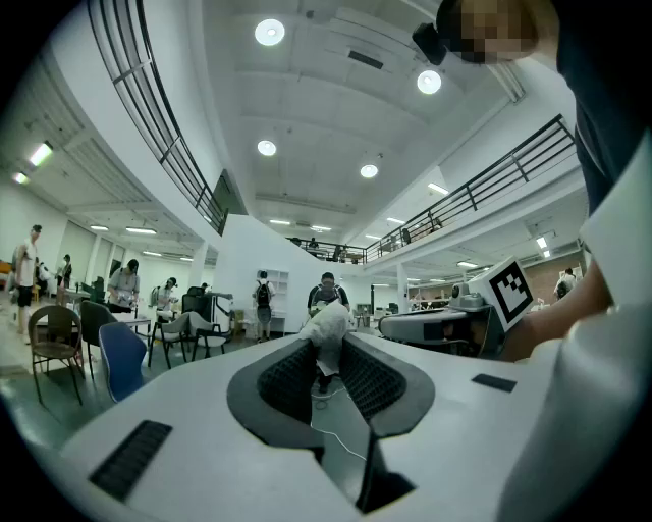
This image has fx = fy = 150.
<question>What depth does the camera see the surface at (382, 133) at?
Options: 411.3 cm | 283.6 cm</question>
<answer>411.3 cm</answer>
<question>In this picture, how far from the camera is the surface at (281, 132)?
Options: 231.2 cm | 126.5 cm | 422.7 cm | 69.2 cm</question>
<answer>422.7 cm</answer>
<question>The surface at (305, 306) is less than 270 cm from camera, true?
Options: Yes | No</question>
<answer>No</answer>
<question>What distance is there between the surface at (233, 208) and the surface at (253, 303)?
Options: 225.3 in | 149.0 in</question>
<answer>225.3 in</answer>
